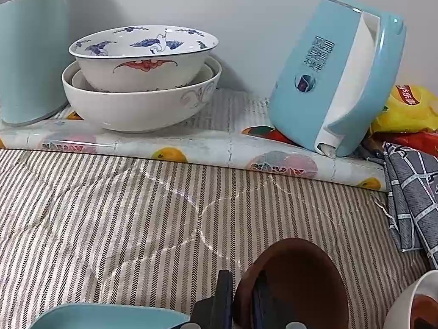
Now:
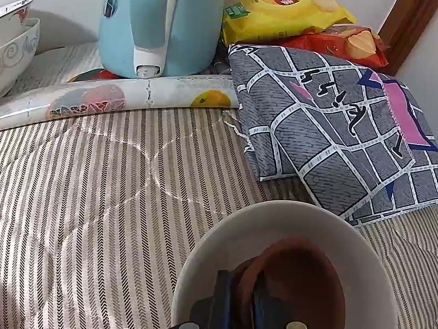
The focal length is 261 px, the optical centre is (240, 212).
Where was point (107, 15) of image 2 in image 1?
[300, 89]
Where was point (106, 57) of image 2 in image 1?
[288, 123]
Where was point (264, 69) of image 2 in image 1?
[414, 174]
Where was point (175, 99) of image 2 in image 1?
[349, 180]
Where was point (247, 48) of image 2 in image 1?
[400, 151]
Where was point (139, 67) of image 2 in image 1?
[321, 144]
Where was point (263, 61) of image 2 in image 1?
[412, 165]
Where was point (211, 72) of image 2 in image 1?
[358, 155]
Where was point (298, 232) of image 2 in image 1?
[437, 287]
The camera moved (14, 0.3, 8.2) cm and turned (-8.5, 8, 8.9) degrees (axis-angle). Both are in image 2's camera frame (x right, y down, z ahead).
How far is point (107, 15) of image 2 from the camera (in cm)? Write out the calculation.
Match in image 1: (300, 89)
Lens distortion: too large to triangulate
Depth ≈ 18.0 cm
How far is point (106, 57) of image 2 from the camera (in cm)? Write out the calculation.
Match in image 1: (288, 123)
Lens distortion: too large to triangulate
Depth ≈ 22.1 cm
